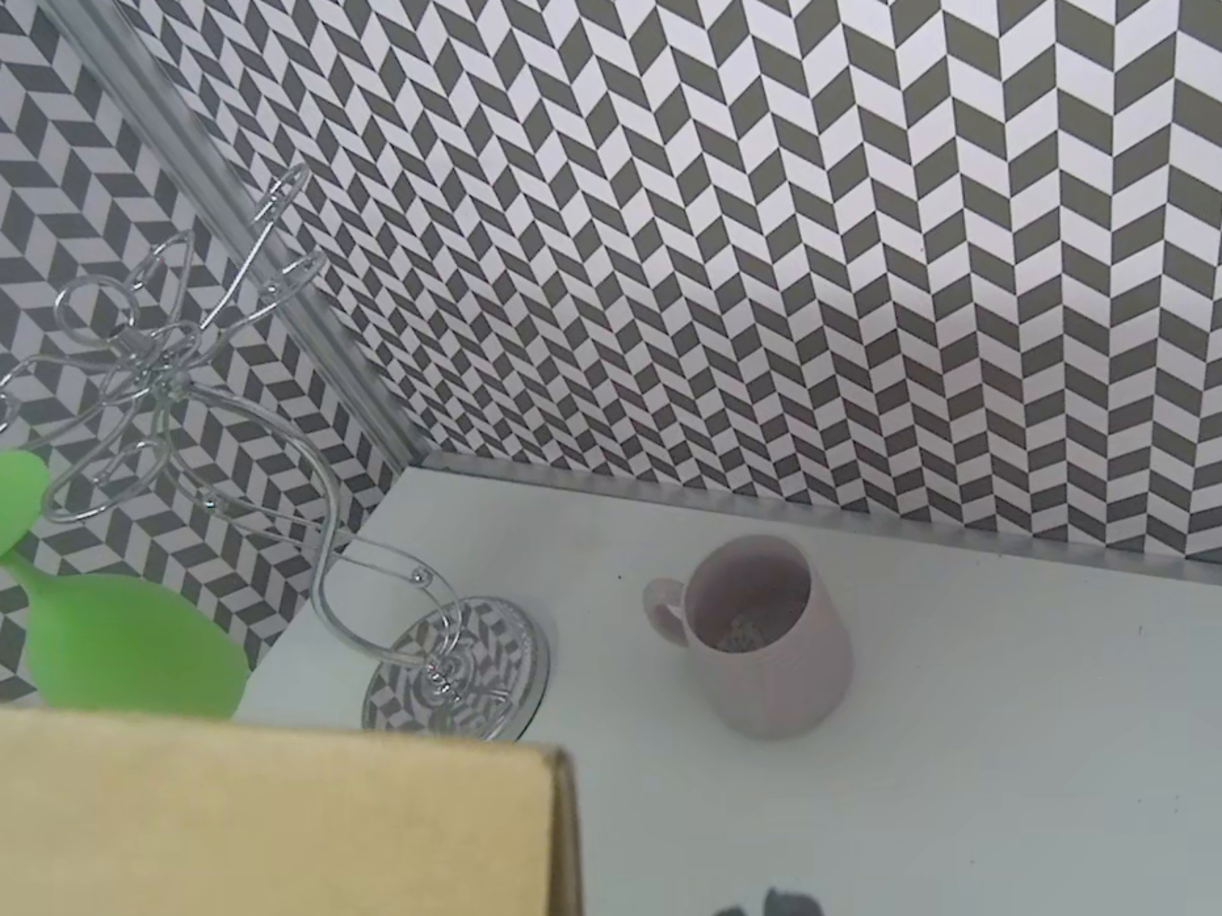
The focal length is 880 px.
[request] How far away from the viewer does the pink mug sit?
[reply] roughly 53.1 cm
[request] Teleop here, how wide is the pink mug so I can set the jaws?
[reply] roughly 9.2 cm
